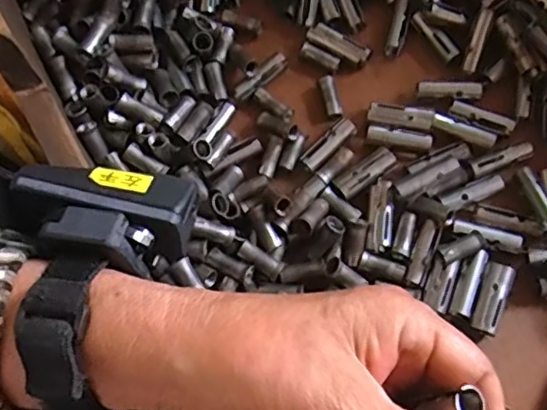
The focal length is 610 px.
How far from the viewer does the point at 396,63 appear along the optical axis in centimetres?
36.6

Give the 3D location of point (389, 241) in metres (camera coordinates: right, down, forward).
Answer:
(0.063, 0.020, 0.328)

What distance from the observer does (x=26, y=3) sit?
1.217 ft

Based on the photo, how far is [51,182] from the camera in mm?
243

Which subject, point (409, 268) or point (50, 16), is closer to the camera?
point (409, 268)

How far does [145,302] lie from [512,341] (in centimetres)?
20.5

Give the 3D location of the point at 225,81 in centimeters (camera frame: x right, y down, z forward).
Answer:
(-2.9, -7.5, 36.5)

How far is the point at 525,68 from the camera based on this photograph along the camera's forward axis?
1.115 ft

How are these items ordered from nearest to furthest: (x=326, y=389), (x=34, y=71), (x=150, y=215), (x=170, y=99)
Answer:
(x=326, y=389), (x=150, y=215), (x=34, y=71), (x=170, y=99)

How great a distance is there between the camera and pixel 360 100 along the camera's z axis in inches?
14.18

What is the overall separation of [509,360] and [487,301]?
34 millimetres

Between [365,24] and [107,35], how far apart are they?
0.153 m

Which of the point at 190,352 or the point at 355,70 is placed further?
the point at 355,70

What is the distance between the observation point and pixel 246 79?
35.6cm

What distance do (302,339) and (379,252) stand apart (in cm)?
13.3

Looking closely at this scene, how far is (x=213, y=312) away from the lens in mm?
211

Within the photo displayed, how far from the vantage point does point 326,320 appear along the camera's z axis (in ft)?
0.694

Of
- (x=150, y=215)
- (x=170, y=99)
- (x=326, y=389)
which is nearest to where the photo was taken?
(x=326, y=389)

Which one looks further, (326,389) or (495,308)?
(495,308)

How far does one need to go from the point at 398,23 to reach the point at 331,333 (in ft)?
0.738

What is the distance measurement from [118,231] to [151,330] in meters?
0.042

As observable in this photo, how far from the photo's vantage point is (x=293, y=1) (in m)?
0.370

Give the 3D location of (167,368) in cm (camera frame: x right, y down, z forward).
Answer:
(-3.6, 5.6, 20.9)
